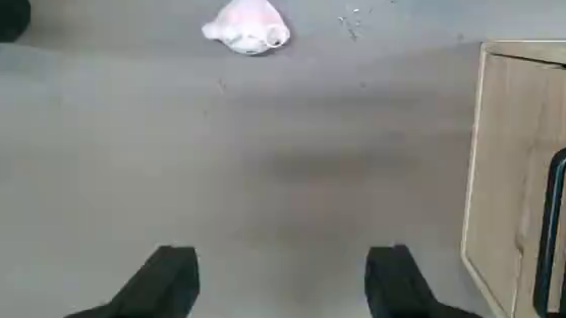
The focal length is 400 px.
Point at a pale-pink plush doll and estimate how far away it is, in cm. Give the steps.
Pixel: (249, 25)
Edge pixels: (228, 3), (282, 45)
Span in the image = √((282 - 228)² + (45 - 3)²) = 68 px
Physical span ≈ 8.3 cm
Depth = focal length · physical span / span in the image = 400 · 8.3 / 68 = 48.8 cm
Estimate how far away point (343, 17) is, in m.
0.536
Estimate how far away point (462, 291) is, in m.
0.648
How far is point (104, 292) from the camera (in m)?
0.651
